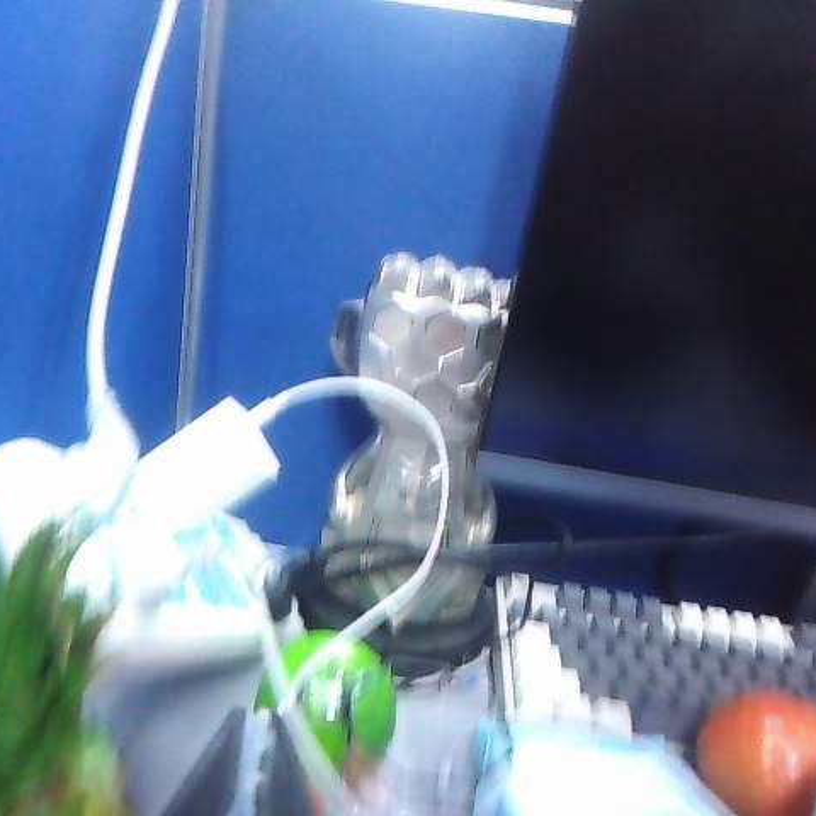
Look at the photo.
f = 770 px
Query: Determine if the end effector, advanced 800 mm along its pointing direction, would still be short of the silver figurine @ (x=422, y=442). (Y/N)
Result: N
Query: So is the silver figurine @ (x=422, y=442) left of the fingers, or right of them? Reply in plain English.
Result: The answer is right.
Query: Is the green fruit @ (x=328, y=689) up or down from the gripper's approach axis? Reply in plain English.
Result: In the gripper's frame, the vertical direction toward the green fruit @ (x=328, y=689) is down.
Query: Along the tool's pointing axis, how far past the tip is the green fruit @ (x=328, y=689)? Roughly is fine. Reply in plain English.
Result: Estimated 230 mm.
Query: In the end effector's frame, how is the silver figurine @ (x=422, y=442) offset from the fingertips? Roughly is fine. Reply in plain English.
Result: It's 66 mm right, 184 mm down and 368 mm forward.
